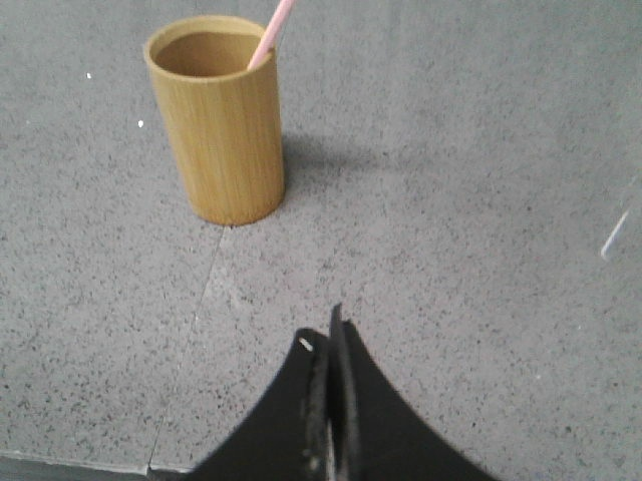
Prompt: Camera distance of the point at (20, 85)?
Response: It's about 51.8 cm away.

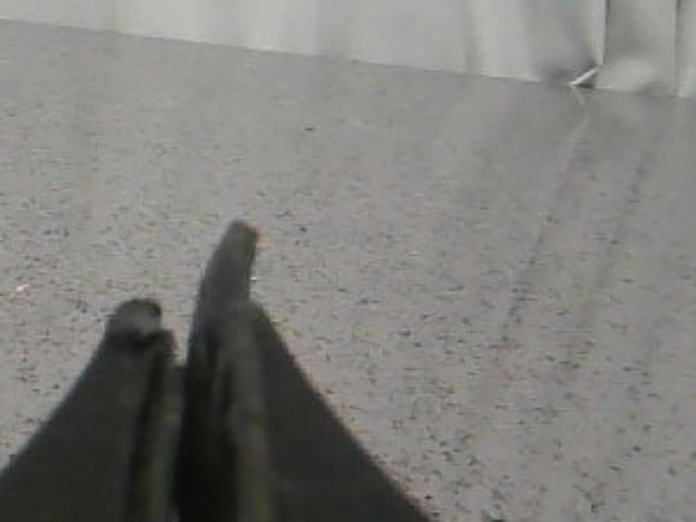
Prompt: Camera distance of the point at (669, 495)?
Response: It's about 34.3 cm away.

